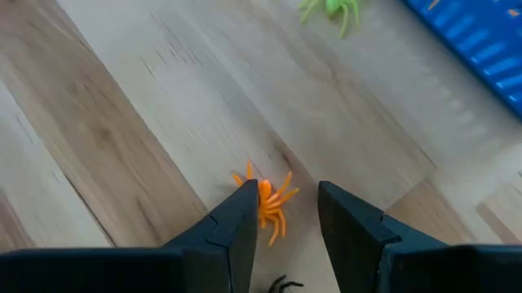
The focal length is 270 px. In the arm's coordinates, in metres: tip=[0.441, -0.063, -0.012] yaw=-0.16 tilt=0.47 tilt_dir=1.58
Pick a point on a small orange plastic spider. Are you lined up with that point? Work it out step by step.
Small orange plastic spider: pixel (269, 204)
Where the gripper would land: (291, 192)
Error right in the picture ≈ -0.008 m
Error up in the picture ≈ -0.005 m
Picture right, in the arm's axes = (cos(yaw), sin(yaw)) = (cos(-0.16), sin(-0.16)) = (0.987, -0.159)
Picture up, in the arm's axes = (-sin(yaw), cos(yaw)) = (0.159, 0.987)
Move = error right · picture right + error up · picture up = -0.008 · (0.987, -0.159) + (-0.005) · (0.159, 0.987) = (-0.009, -0.004) m
New position = tip + move = (0.441, -0.063) + (-0.009, -0.004) = (0.432, -0.067) m
Distance to move = √((-0.009)² + (-0.004)²) = 0.010 m
Lined up (within 0.02 m)? 0.010 < 0.02, so yes
